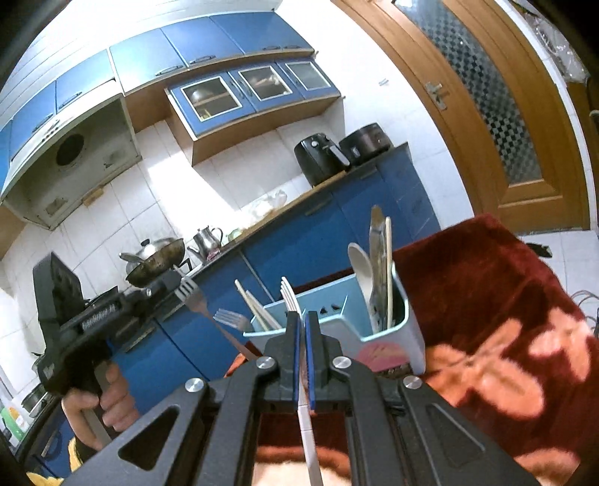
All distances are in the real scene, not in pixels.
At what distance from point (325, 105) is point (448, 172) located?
987 millimetres

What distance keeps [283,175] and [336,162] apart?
38.4 centimetres

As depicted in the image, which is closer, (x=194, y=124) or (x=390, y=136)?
(x=194, y=124)

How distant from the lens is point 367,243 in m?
1.06

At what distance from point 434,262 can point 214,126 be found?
1084mm

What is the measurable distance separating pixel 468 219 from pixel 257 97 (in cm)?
119.5

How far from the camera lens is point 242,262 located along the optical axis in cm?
78.1

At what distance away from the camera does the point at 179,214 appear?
1131 millimetres

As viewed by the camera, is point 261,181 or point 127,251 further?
point 261,181

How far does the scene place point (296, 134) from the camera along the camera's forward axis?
1.48m

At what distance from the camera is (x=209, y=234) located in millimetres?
1113

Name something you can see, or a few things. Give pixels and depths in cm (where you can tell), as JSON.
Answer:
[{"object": "white fork", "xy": [290, 297]}, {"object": "light blue utensil holder", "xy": [337, 325], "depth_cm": 19.8}, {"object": "metal fork", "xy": [195, 299]}, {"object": "white spoon", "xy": [361, 267], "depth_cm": 22.6}]

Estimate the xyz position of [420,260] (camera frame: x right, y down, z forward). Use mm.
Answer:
(226, 2, 389)

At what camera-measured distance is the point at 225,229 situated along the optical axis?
1247 millimetres

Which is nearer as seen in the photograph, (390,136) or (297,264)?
(297,264)

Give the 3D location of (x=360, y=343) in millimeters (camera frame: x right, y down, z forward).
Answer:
(56, 78, 201)

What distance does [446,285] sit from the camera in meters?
0.29

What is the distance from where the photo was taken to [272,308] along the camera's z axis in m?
0.31
